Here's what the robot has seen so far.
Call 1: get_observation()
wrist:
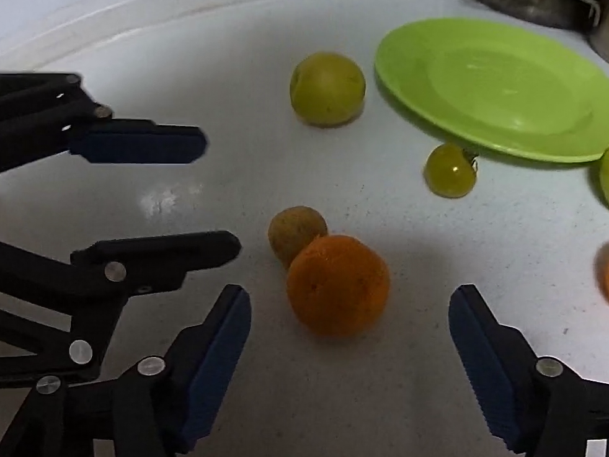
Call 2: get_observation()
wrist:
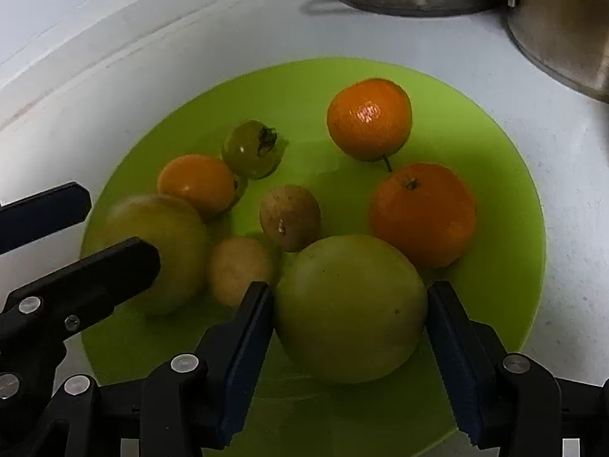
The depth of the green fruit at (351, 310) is 10 cm.
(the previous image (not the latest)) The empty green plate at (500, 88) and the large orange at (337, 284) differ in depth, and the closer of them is the large orange.
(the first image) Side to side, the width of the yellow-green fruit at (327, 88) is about 5 cm.
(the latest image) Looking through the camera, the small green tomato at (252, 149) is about 18 cm away.
